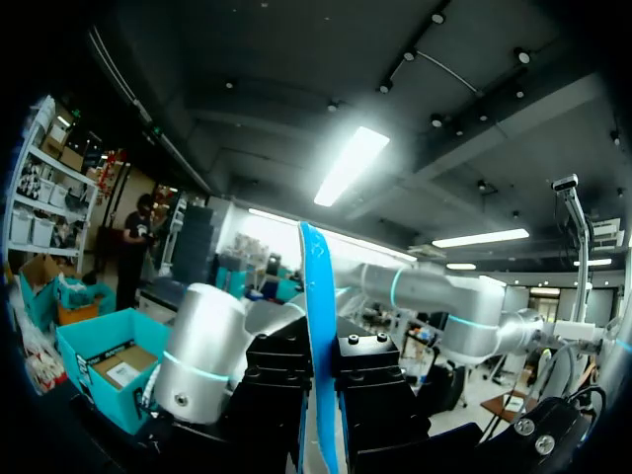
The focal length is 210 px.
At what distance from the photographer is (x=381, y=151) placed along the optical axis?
2838 mm

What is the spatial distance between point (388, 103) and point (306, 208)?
4.32m

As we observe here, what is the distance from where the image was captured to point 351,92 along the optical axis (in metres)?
1.97

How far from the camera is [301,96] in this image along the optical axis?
2.19 metres

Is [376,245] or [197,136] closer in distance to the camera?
[197,136]

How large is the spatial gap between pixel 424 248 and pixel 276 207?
467.6 centimetres

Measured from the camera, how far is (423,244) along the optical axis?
19.769ft

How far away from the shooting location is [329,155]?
355.3 cm

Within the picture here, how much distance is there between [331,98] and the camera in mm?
2143

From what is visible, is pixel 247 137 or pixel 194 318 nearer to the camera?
pixel 194 318

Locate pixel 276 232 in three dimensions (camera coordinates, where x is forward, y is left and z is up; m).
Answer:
(6.409, 1.507, 0.378)

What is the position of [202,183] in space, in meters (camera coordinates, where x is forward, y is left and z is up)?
(4.744, 3.285, 1.653)

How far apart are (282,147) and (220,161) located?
198.9 cm

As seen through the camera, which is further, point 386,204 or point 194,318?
point 386,204

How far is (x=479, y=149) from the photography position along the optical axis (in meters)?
1.70

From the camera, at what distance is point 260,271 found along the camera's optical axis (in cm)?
612.5

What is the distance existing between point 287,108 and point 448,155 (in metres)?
2.23

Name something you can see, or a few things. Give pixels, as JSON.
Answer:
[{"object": "insole", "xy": [318, 346]}]
